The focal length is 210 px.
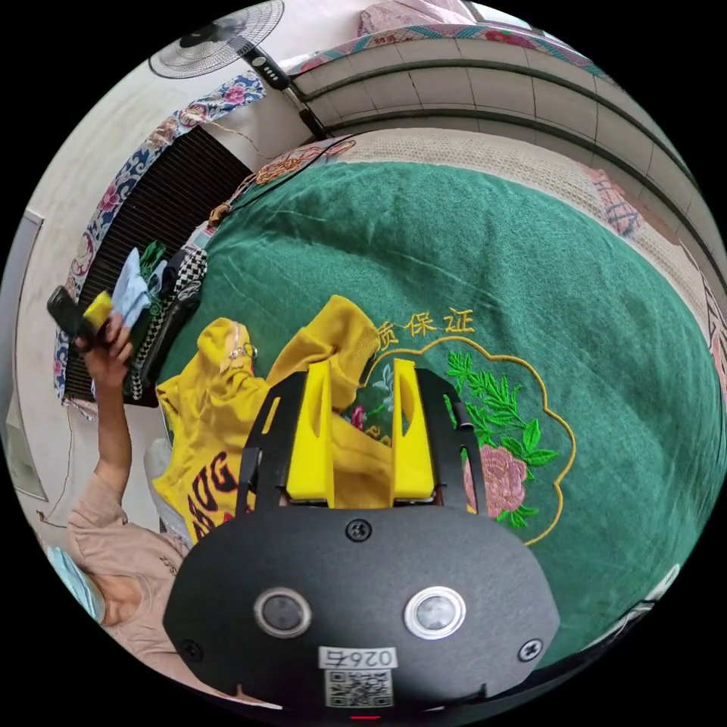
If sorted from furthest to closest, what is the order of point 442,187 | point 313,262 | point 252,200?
point 252,200
point 313,262
point 442,187

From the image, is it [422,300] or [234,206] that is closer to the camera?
[422,300]

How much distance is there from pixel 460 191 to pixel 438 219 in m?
0.084

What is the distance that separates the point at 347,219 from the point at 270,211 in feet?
1.252

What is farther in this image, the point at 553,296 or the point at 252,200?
the point at 252,200

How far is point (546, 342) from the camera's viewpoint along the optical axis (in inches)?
8.51

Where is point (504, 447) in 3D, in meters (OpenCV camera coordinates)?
(0.167, 0.096, 0.218)

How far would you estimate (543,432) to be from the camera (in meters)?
0.200

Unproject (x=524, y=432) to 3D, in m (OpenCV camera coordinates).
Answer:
(0.190, 0.077, 0.211)

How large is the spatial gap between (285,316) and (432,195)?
373mm

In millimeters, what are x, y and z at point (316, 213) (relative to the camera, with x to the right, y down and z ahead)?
(-128, -387, 443)

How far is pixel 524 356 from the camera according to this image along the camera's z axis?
22.6 cm

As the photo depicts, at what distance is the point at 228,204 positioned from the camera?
788 mm

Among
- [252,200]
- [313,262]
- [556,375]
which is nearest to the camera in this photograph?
[556,375]

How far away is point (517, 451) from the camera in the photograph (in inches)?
8.23

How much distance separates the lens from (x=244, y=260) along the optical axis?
1.855 ft

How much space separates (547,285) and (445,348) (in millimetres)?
180

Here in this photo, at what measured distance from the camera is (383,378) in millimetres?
295

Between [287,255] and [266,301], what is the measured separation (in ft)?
0.429

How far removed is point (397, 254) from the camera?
332 mm

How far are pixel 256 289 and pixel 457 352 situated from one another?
499 mm

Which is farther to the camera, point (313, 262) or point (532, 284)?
point (313, 262)

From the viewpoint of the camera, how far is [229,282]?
0.573m
